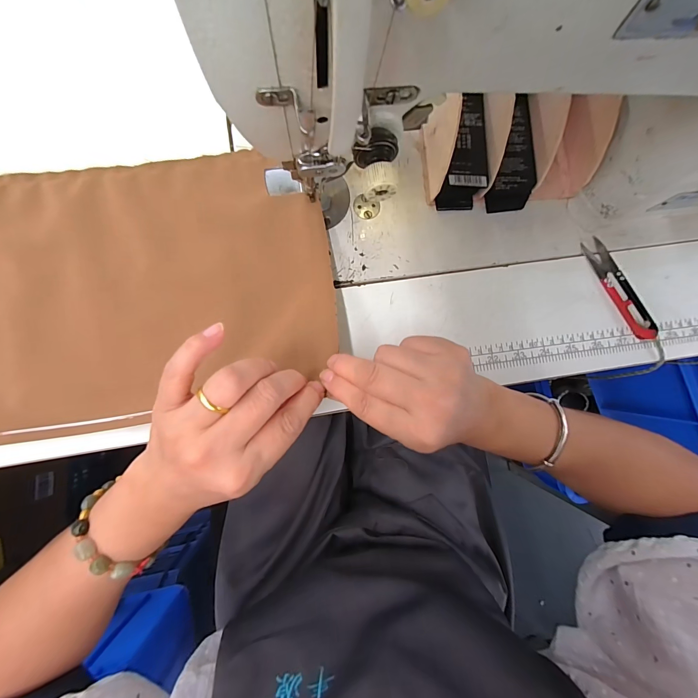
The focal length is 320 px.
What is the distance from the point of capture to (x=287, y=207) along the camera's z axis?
293 mm

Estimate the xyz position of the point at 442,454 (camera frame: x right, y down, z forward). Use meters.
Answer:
(0.129, 0.144, 0.443)

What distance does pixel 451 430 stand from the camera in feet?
0.677

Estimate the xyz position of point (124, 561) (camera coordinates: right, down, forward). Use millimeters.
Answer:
(-150, 142, 216)

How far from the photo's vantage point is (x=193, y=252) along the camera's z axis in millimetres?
282

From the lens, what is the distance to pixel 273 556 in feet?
1.180

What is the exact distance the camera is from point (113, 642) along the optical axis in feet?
1.543

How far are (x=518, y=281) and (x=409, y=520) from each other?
0.994ft

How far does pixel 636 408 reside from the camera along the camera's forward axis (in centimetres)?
50.3

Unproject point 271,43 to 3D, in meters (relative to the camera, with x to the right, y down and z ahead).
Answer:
(-0.029, -0.115, 0.119)

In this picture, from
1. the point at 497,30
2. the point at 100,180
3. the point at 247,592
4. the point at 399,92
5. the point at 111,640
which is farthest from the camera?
the point at 111,640

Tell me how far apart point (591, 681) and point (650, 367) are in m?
0.259

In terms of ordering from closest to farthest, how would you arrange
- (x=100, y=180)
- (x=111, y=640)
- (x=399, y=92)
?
(x=399, y=92) → (x=100, y=180) → (x=111, y=640)

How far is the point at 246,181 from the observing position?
0.962 ft

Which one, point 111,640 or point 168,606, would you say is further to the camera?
point 168,606

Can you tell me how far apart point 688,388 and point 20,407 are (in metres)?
0.731

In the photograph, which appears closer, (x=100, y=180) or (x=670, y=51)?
(x=670, y=51)

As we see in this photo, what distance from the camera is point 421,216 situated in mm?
302

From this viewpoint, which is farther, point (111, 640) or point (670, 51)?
point (111, 640)

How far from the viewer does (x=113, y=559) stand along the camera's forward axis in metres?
0.212

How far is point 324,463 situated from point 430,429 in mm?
231

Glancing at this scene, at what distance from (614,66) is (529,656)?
36.3 cm

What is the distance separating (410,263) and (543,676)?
31.8 cm
